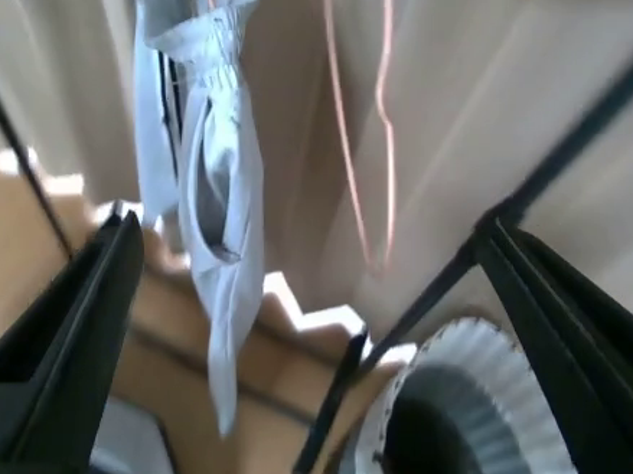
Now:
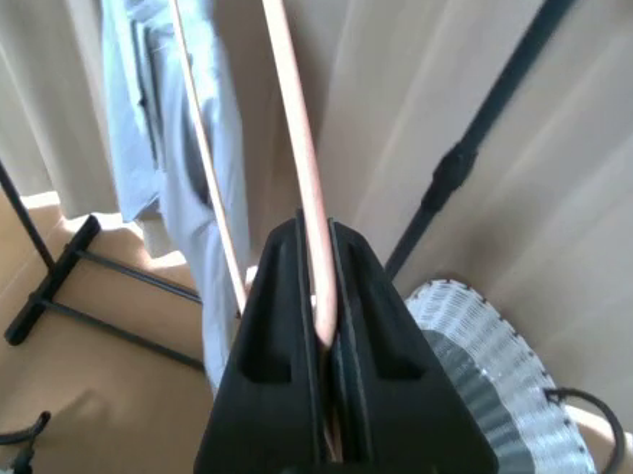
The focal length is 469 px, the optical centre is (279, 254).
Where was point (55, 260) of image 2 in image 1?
[74, 251]
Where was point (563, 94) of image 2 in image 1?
[630, 148]
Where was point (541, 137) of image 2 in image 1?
[598, 190]
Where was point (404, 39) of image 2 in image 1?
[458, 72]
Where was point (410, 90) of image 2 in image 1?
[458, 124]
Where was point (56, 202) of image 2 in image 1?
[80, 194]
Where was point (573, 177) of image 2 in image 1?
[628, 235]
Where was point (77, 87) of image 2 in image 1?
[108, 84]
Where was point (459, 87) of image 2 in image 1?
[513, 128]
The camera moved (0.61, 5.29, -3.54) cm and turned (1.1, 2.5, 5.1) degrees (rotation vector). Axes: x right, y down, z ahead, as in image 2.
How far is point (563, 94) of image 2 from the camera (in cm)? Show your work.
In image 1: (630, 148)
Lens distortion: small
Corrected for the turn = (630, 148) rotated by (-1.1, -2.5, -5.1) degrees = (588, 132)
Shift in y = 132 - 94 = 38 px
Pixels from centre = 132 - 254 = -122 px
Depth = (focal length * move down - pixels from centre * move ahead) / shift = (469 * 5.29 - (-122) * (-3.54)) / 38 = (2481.01 - 431.88) / 38 = 2049.13 / 38 = 53.9 cm
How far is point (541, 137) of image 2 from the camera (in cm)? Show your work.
In image 1: (598, 190)
Lens distortion: small
Corrected for the turn = (598, 190) rotated by (-1.1, -2.5, -5.1) degrees = (562, 174)
Shift in y = 174 - 137 = 37 px
Pixels from centre = 174 - 254 = -80 px
Depth = (focal length * move down - pixels from centre * move ahead) / shift = (469 * 5.29 - (-80) * (-3.54)) / 37 = (2481.01 - 283.2) / 37 = 2197.81 / 37 = 59.4 cm
